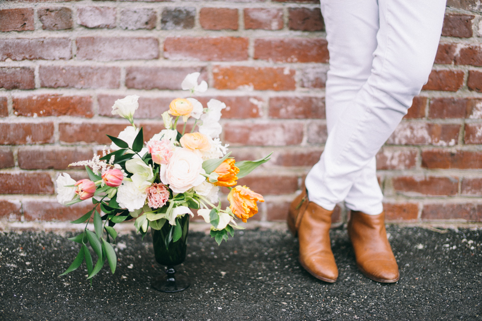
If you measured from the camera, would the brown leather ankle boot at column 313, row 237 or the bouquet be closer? The bouquet.
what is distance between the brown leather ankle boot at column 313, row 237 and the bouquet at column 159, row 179 42.7 cm.
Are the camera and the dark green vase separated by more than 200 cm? No.
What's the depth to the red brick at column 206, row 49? 110.2 cm.
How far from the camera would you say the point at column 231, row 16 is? 109.2 cm.
